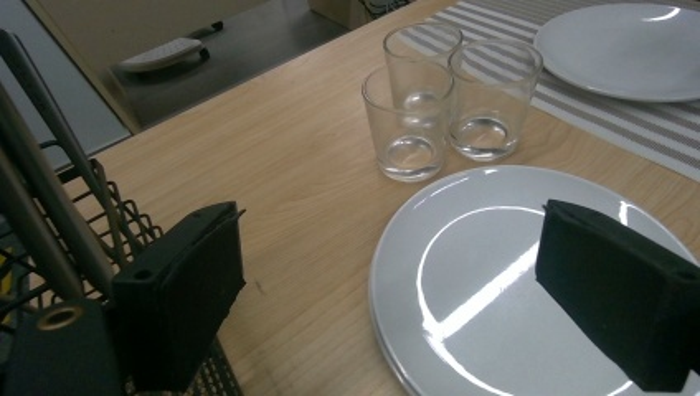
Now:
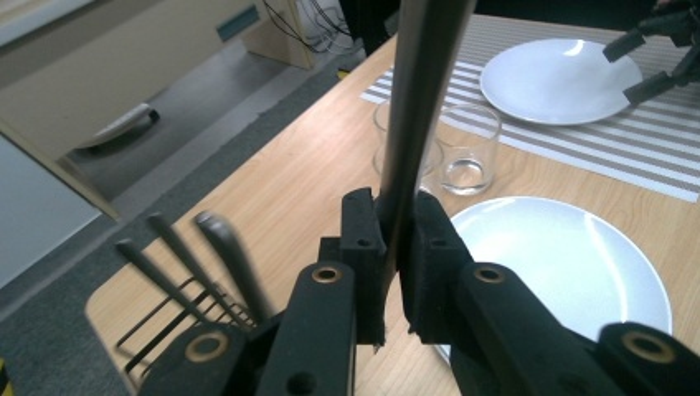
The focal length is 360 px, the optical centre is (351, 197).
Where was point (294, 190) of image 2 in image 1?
[282, 118]
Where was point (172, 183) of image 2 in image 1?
hidden
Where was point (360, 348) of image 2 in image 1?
[286, 304]
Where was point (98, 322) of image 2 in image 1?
hidden
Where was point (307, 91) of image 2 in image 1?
hidden
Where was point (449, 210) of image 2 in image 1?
[449, 170]
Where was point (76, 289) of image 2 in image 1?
hidden
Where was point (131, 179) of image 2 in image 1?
[167, 109]
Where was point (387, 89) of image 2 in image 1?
[423, 35]
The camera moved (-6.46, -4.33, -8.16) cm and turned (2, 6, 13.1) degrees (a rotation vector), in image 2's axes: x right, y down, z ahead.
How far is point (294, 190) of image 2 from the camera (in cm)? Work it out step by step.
In image 1: (282, 118)
Lens distortion: small
Without the rotation = (282, 118) rotated by (-2, -6, -13.1) degrees = (228, 151)
Disparity in x = 228 - 294 = -66 px
Pixels from centre = 228 - 351 = -123 px
Depth = (focal length * move right - pixels from centre * move ahead) / disparity = (360 * (-6.46) - (-123) * (-8.16)) / (-66) = (-2325.6 - 1003.68) / (-66) = -3329.28 / (-66) = 50.4 cm
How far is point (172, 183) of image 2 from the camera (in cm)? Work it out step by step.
In image 1: hidden, so can't triangulate
Depth by eye: about 152.8 cm
